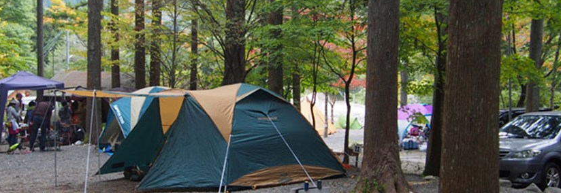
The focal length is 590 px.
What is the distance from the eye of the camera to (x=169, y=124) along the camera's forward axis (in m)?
11.1

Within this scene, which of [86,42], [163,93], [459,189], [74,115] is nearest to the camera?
[459,189]

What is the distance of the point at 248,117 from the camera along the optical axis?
9783 millimetres

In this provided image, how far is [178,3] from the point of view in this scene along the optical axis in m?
15.6

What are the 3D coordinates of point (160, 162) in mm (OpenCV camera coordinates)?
(-1888, 1042, 9222)

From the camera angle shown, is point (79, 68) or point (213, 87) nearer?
point (213, 87)

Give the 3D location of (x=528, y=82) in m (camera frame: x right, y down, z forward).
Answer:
(6.07, -0.35, 14.75)

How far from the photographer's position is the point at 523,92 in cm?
2010

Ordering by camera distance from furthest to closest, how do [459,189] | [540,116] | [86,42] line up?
[86,42] → [540,116] → [459,189]

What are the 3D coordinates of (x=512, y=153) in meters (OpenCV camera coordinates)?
(3.73, 0.92, 9.70)

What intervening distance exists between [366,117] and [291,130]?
1798 mm

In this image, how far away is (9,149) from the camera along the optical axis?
14931 mm

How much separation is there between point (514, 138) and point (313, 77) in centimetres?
494

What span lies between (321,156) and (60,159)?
6736mm

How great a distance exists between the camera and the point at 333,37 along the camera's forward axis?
37.9 ft

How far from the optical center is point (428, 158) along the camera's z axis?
36.5 feet

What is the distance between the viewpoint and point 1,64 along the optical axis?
27.5 m

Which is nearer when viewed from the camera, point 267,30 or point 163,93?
point 163,93

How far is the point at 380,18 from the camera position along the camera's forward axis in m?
8.63

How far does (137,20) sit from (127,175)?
8303mm

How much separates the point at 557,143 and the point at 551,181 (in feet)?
2.13

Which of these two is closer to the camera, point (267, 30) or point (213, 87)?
point (267, 30)

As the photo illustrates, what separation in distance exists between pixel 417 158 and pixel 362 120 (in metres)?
15.5
